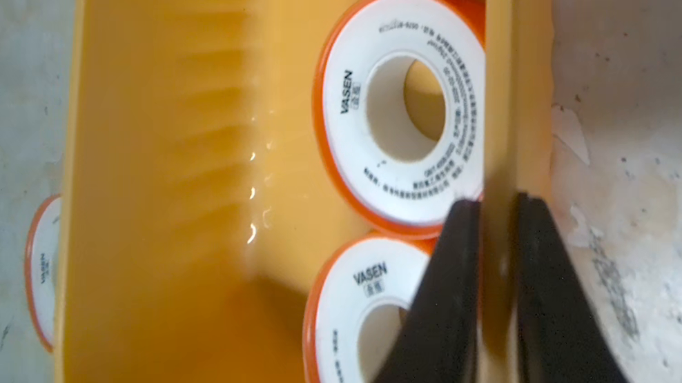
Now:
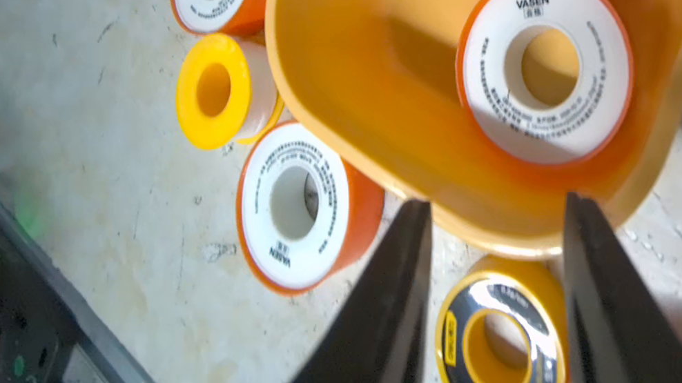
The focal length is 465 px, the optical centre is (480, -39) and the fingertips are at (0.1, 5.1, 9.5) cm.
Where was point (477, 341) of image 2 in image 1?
out of view
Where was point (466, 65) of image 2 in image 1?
[321, 369]
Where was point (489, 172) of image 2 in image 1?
out of view
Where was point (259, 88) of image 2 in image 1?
out of view
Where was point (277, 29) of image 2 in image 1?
out of view
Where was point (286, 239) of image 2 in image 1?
out of view
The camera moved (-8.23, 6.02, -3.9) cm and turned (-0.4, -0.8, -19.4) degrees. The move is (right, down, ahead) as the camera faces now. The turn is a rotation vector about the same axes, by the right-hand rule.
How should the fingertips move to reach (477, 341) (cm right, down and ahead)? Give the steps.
Same point in image 1: out of view, so can't triangulate
Estimated depth ≈ 18.9 cm
Right of the camera ≈ -0.2 cm
Down from the camera ≈ 14.5 cm
Offset = (right, down, depth) - fingertips = (-0.2, 14.5, 18.9) - (0.1, 5.1, 9.5) = (-0.3, 9.4, 9.4) cm
Would the fingertips close on that exact spot? no
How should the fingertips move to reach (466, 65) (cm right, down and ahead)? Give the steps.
Same point in image 1: (321, 369)
Lens distortion: small
With the camera's turn undone = (321, 369) rotated by (0.4, 0.8, 19.4) degrees = (205, 287)
Parallax in x = 205 - 466 = -261 px
Pixels from centre = 205 - 480 = -275 px
Depth = (focal length · move right - pixels from centre · move ahead) / parallax = (465 · (-8.23) - (-275) · (-3.9)) / (-261) = (-3826.95 - 1072.5) / (-261) = -4899.45 / (-261) = 18.8 cm
Right of the camera ≈ -0.5 cm
Down from the camera ≈ 3.9 cm
Offset = (right, down, depth) - fingertips = (-0.5, 3.9, 18.8) - (0.1, 5.1, 9.5) = (-0.6, -1.2, 9.3) cm
Would the fingertips close on that exact spot? no
